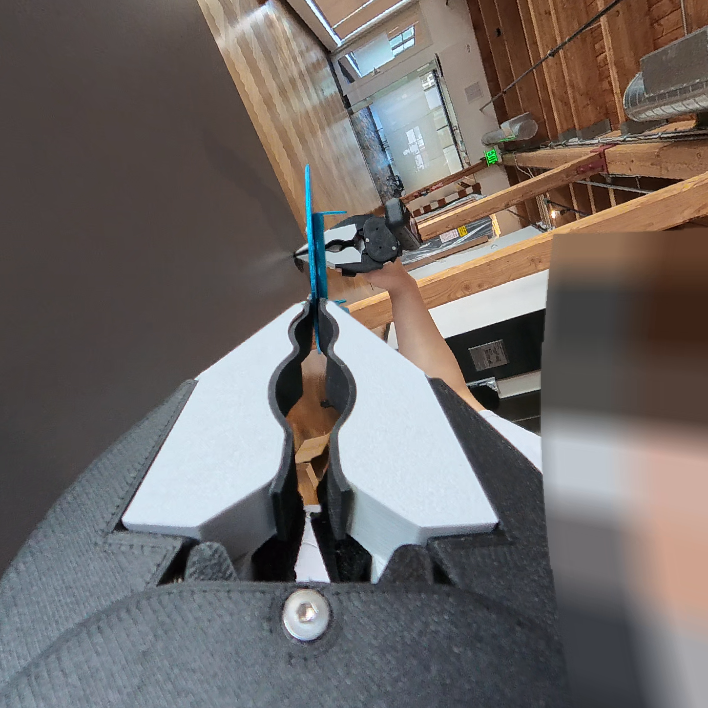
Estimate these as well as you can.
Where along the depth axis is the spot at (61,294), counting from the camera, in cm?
About 22.9 cm

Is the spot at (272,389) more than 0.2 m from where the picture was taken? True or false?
False

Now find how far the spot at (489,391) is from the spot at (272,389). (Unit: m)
About 4.009 m

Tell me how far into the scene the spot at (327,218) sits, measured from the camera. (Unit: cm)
About 476.1 cm

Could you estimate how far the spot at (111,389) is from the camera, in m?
About 0.244 m

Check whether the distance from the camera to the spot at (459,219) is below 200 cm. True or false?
False

